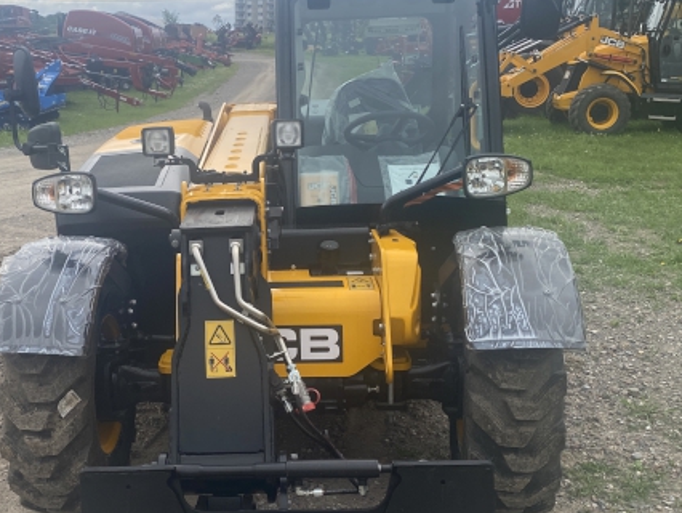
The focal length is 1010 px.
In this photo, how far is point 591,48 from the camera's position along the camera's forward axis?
19.6m

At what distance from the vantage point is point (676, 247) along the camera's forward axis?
953 centimetres

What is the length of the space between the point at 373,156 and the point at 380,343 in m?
1.23

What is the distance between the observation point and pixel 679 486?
15.5 feet

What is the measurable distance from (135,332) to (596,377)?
300 centimetres

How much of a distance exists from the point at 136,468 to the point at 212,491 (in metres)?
0.31

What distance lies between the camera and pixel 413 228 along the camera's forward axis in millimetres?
4765

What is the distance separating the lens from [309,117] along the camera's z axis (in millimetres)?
5051

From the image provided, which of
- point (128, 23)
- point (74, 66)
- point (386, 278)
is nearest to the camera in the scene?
point (386, 278)

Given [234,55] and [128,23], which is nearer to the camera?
[128,23]

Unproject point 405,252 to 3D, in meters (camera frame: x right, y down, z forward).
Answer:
(0.26, -0.02, 4.21)

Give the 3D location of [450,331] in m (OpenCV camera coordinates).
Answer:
(0.45, 0.31, 4.26)

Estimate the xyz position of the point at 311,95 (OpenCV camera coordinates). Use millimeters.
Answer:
(-152, -808, 5080)

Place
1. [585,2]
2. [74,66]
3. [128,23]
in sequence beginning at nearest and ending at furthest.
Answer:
[585,2] → [74,66] → [128,23]

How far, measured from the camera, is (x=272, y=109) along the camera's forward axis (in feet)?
21.4

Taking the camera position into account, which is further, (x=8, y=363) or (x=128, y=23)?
(x=128, y=23)

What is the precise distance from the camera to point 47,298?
375 cm

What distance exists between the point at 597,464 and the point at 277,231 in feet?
6.35

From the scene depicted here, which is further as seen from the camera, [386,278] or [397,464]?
[386,278]

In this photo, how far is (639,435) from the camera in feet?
17.4

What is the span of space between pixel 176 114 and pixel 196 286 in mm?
22358

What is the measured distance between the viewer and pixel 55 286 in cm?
380

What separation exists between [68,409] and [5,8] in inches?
1374
